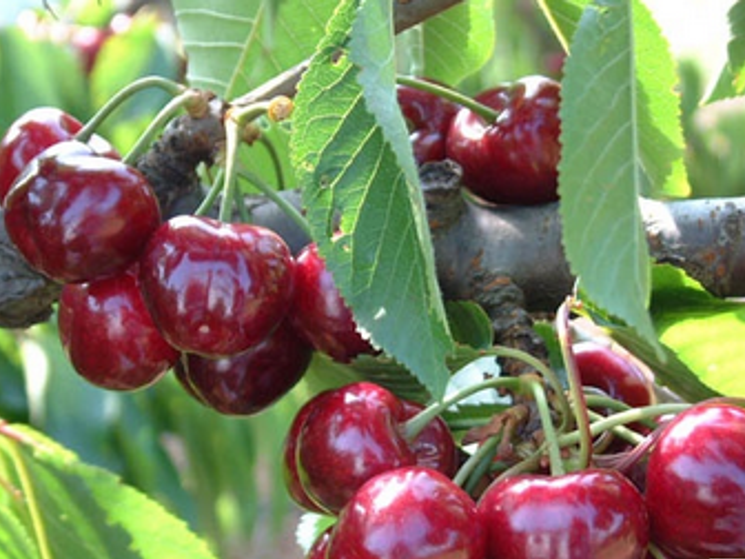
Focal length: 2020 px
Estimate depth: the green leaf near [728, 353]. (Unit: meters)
Approx. 0.388 meters.
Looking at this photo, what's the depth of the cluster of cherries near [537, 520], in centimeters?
Approx. 33.1 centimeters.
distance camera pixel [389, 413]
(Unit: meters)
Approx. 0.358 meters.
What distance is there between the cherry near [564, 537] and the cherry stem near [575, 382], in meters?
Approx. 0.034 meters.
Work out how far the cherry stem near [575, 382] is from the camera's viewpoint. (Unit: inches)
Approx. 13.9 inches.
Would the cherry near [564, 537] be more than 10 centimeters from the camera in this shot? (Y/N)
Y.
